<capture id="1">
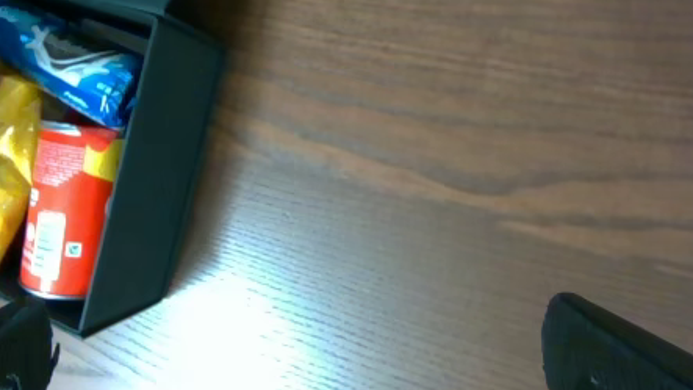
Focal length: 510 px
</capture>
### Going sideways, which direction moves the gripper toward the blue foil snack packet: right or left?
left

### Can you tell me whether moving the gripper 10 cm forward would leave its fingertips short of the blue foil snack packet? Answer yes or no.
yes

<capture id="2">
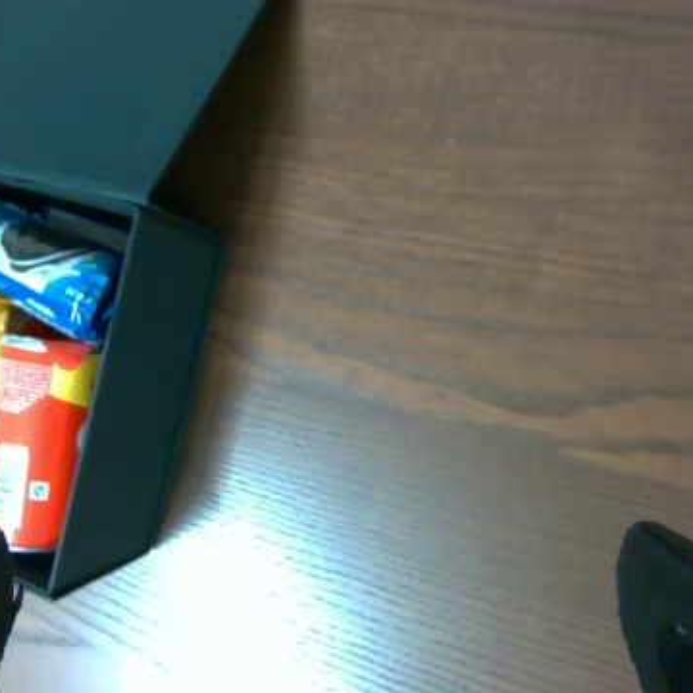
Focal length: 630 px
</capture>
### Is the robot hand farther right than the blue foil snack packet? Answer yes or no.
yes

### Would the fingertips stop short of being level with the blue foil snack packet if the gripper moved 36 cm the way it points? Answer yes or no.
no

